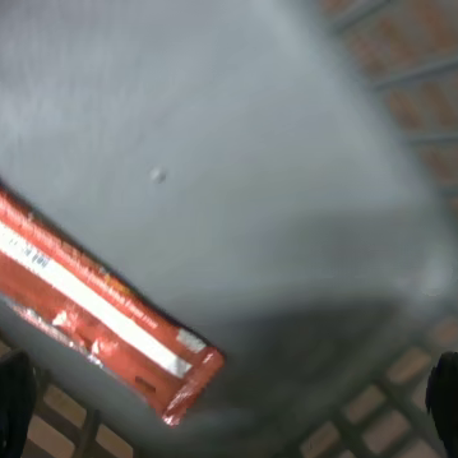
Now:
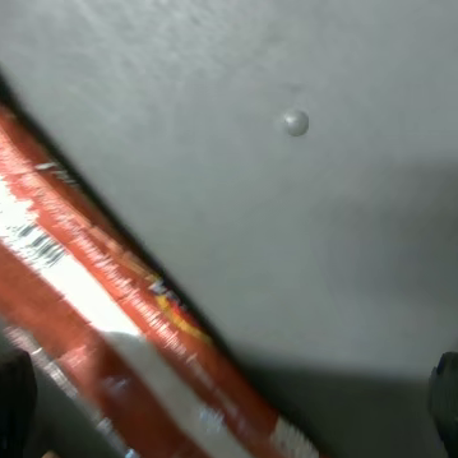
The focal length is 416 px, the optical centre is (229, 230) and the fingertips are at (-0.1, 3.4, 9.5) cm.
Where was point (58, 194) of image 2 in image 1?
[41, 229]
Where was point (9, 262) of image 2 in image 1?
[20, 270]
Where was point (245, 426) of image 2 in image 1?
[163, 334]
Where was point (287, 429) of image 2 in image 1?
[186, 333]
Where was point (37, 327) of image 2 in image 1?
[38, 305]
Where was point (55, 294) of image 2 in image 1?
[48, 284]
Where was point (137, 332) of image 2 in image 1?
[97, 296]
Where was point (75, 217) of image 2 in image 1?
[53, 239]
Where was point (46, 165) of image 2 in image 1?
[31, 215]
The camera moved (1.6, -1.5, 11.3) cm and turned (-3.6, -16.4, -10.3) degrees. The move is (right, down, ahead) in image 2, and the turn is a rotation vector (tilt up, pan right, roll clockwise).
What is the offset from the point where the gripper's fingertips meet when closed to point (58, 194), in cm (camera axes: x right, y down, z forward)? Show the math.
Match in image 1: (41, 229)
Lens distortion: small
Corrected for the turn = (41, 229) rotated by (3.6, 16.4, 10.3) degrees = (175, 183)
Parallax in x = 175 − 58 = 117 px
Pixels from centre = 175 − 229 = -54 px
Depth = (focal length × move right − pixels from centre × move ahead) ÷ parallax = (416 × 1.6 − (-54) × 11.3) ÷ 117 = (665.6 − (-610.2)) ÷ 117 = 1275.8 ÷ 117 = 10.9 cm
Right of the camera = (x − centre x) × depth ÷ focal length = (58 − 229) × 10.9 ÷ 416 = -4.5 cm
Down from the camera = (y − centre y) × depth ÷ focal length = (194 − 230) × 10.9 ÷ 416 = -0.9 cm
From the fingertips = (right, down, depth) − fingertips = (-4.5, -0.9, 10.9) − (-0.1, 3.4, 9.5) = (-4.4, -4.3, 1.4) cm
Between the fingers? no
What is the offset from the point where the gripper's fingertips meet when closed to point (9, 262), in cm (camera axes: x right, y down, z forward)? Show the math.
Match in image 1: (20, 270)
Lens distortion: small
Corrected for the turn = (20, 270) rotated by (3.6, 16.4, 10.3) degrees = (152, 217)
Parallax in x = 152 − 9 = 143 px
Pixels from centre = 152 − 229 = -77 px
Depth = (focal length × move right − pixels from centre × move ahead) ÷ parallax = (416 × 1.6 − (-77) × 11.3) ÷ 143 = (665.6 − (-870.1)) ÷ 143 = 1535.7 ÷ 143 = 10.7 cm
Right of the camera = (x − centre x) × depth ÷ focal length = (9 − 229) × 10.7 ÷ 416 = -5.7 cm
Down from the camera = (y − centre y) × depth ÷ focal length = (262 − 230) × 10.7 ÷ 416 = 0.8 cm
From the fingertips = (right, down, depth) − fingertips = (-5.7, 0.8, 10.7) − (-0.1, 3.4, 9.5) = (-5.6, -2.6, 1.2) cm
Between the fingers? no
